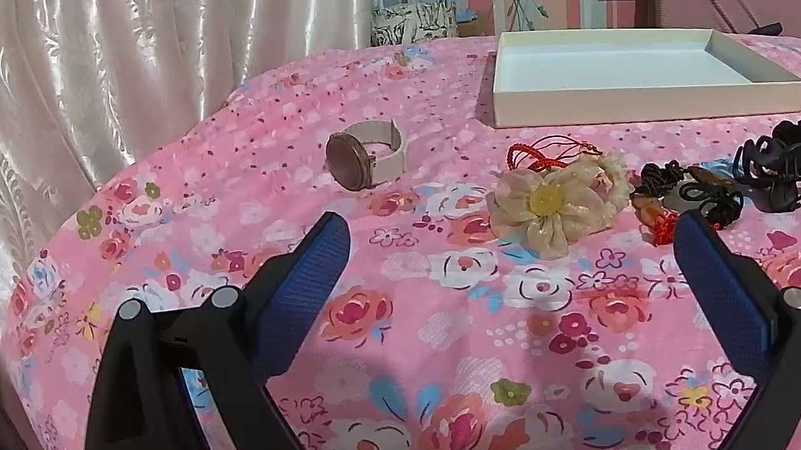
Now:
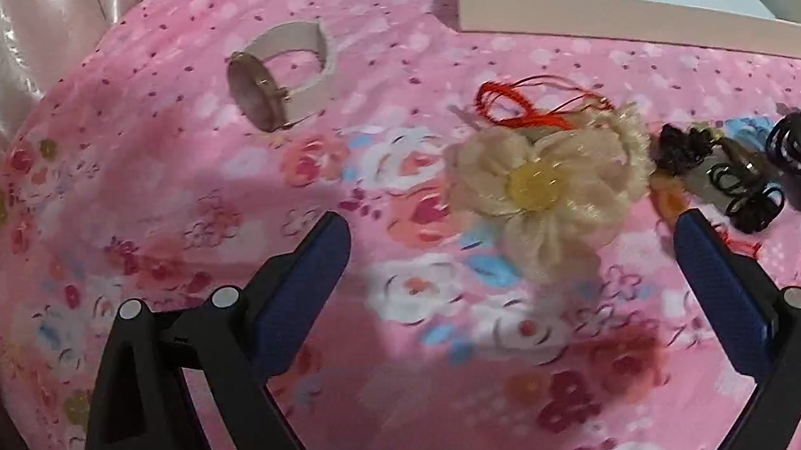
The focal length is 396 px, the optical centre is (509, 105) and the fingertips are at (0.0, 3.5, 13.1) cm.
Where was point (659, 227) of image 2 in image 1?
[641, 228]
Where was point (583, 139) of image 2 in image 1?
[576, 169]
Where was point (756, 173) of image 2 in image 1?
[722, 188]
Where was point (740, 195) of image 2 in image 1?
[705, 201]
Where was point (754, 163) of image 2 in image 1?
[722, 183]
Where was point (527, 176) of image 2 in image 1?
[540, 195]
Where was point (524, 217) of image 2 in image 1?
[539, 221]
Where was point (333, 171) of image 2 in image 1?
[408, 207]
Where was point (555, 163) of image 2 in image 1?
[557, 185]
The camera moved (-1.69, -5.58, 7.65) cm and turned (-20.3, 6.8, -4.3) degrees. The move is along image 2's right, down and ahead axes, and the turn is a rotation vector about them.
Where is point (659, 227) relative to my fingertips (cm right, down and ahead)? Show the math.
Match in image 1: (641, 228)
Lens distortion: noticeable, but triangulation still works here
Corrected for the turn = (641, 228) rotated by (20.3, -6.8, 4.3) degrees = (582, 90)
Parallax in y = 90 − 227 = -137 px
Pixels from centre = 90 − 105 = -15 px
Depth = (focal length × move down − pixels from centre × move ahead) / parallax = (396 × (-5.58) − (-15) × 7.65) / (-137) = (-2209.68 − (-114.75)) / (-137) = -2094.93 / (-137) = 15.3 cm
Right of the camera ≈ 6.3 cm
Down from the camera ≈ 5.1 cm
Offset = (right, down, depth) − fingertips = (6.3, 5.1, 15.3) − (0.0, 3.5, 13.1) = (6.3, 1.6, 2.2) cm
If I closed now, would that point be between the fingertips? no
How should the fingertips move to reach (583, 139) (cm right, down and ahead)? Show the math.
Match in image 1: (576, 169)
Lens distortion: small
Corrected for the turn = (576, 169) rotated by (20.3, -6.8, 4.3) degrees = (529, 30)
Parallax in y = 30 − 139 = -109 px
Pixels from centre = 30 − 105 = -75 px
Depth = (focal length × move down − pixels from centre × move ahead) / parallax = (396 × (-5.58) − (-75) × 7.65) / (-109) = (-2209.68 − (-573.75)) / (-109) = -1635.93 / (-109) = 15.0 cm
Right of the camera = (x − centre x) × depth / focal length = (583 − 509) × 15.0 / 396 = 2.8 cm
Down from the camera = (y − centre y) × depth / focal length = (139 − 105) × 15.0 / 396 = 1.3 cm
Offset = (right, down, depth) − fingertips = (2.8, 1.3, 15.0) − (0.0, 3.5, 13.1) = (2.8, -2.2, 1.9) cm
If I closed now, would that point be between the fingertips? no
